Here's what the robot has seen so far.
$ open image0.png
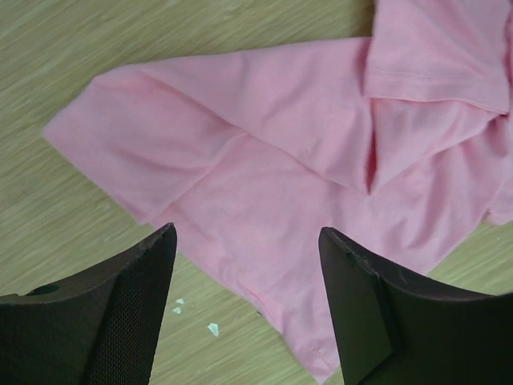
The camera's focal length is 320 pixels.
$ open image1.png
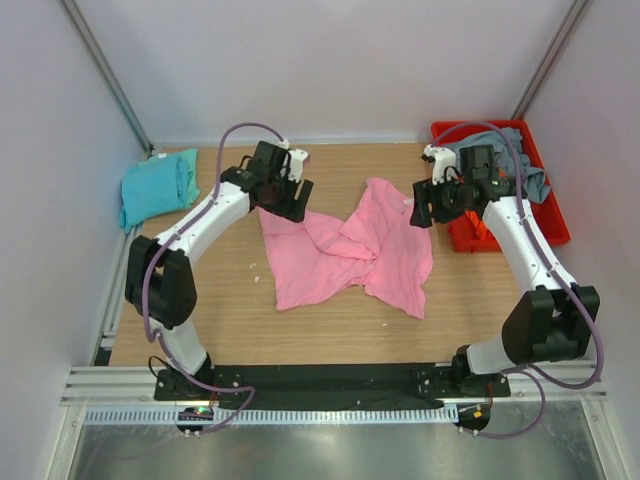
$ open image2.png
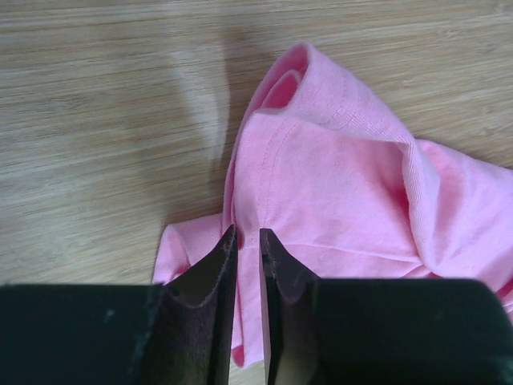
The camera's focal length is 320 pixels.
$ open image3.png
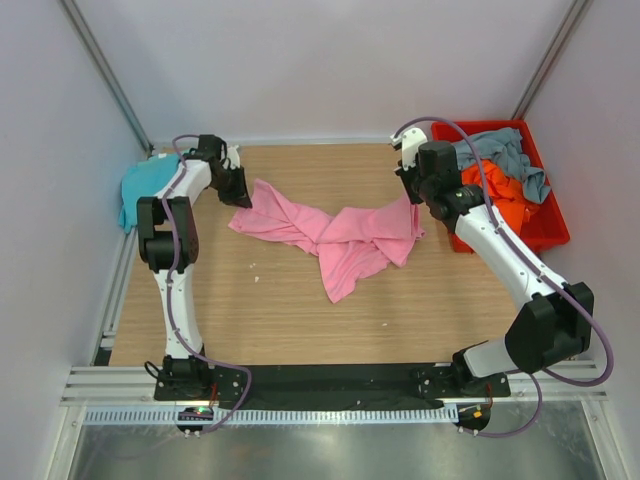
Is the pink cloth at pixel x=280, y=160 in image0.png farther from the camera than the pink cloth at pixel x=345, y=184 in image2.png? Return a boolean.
True
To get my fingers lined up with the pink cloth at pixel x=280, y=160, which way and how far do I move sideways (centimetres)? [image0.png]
Right 2.5cm
